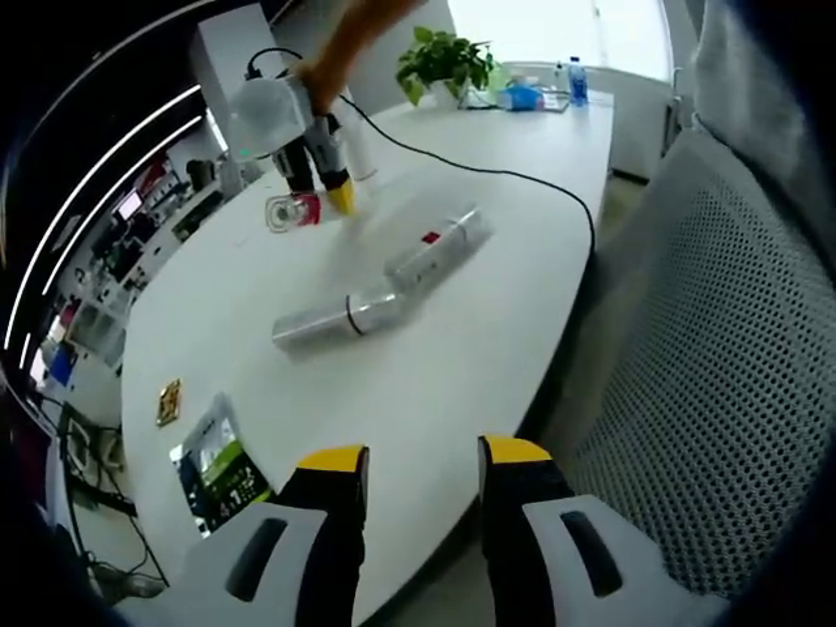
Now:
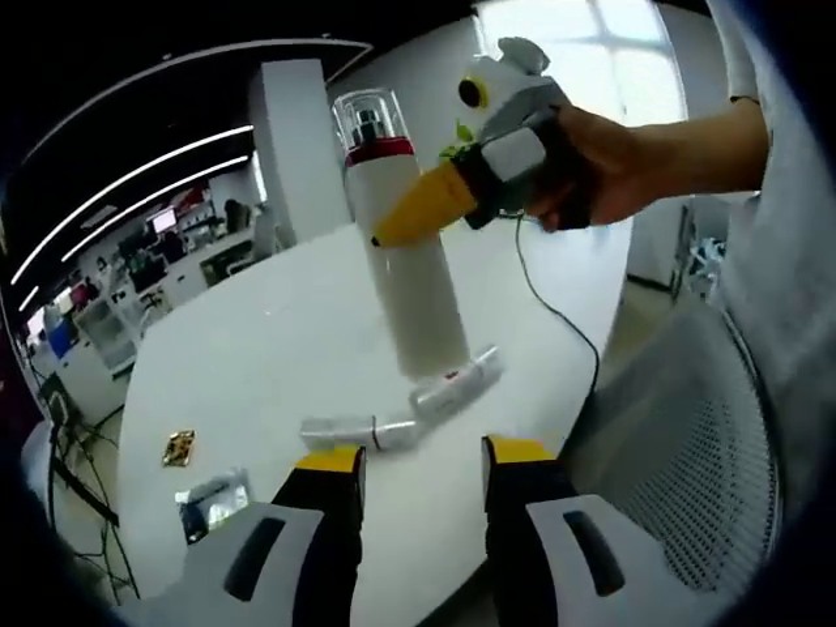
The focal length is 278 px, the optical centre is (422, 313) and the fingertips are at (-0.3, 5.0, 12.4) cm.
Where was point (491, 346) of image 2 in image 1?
[473, 206]
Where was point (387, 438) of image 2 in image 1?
[366, 318]
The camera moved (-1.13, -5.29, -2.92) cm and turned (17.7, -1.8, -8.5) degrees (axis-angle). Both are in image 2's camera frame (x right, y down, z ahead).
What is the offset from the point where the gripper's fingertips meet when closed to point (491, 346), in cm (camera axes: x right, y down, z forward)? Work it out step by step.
In image 1: (473, 206)
Lens distortion: too large to triangulate
Estimated depth ≈ 32.2 cm
Right of the camera ≈ 8.2 cm
Down from the camera ≈ 4.0 cm
Offset = (right, down, depth) − fingertips = (8.2, 4.0, 32.2) − (-0.3, 5.0, 12.4) = (8.5, -1.0, 19.8) cm
Is that point where the fingertips would close? no
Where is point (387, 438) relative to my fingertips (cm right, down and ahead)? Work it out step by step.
In image 1: (366, 318)
Lens distortion: too large to triangulate
Estimated depth ≈ 24.1 cm
Right of the camera ≈ -3.3 cm
Down from the camera ≈ 11.7 cm
Offset = (right, down, depth) − fingertips = (-3.3, 11.7, 24.1) − (-0.3, 5.0, 12.4) = (-3.0, 6.7, 11.7) cm
Is that point where the fingertips would close? no
